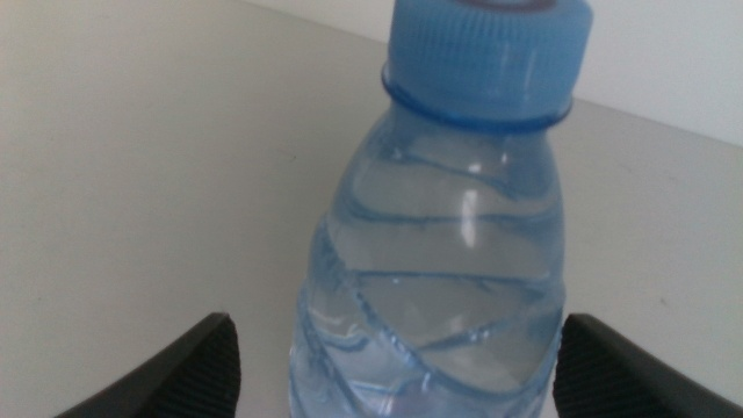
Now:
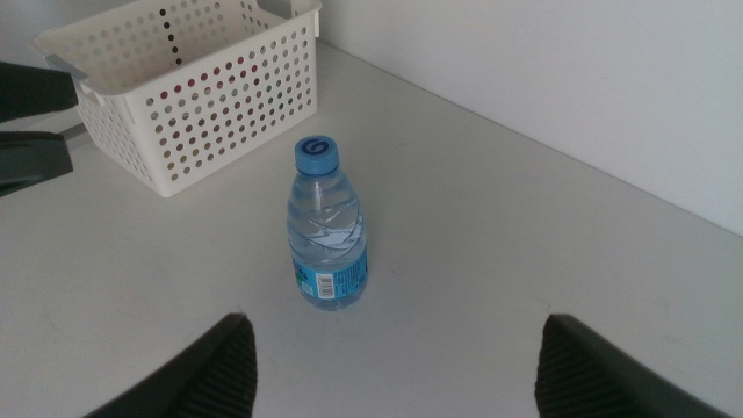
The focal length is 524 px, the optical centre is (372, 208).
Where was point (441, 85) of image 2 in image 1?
out of view
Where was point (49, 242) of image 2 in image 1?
out of view
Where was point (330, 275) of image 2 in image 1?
out of view
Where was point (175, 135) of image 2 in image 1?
out of view
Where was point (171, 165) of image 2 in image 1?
out of view
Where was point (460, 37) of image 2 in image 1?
out of view
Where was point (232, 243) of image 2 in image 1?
out of view
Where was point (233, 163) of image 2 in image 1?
out of view
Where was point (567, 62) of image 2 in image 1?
out of view
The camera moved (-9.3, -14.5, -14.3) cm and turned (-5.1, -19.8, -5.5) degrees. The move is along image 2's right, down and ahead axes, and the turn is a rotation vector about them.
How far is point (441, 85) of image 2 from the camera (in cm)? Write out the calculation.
Same point in image 1: out of view, so can't triangulate
Depth by eye ≈ 72.2 cm
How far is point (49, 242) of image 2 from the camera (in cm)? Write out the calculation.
Same point in image 1: out of view, so can't triangulate
Depth by eye ≈ 54.7 cm
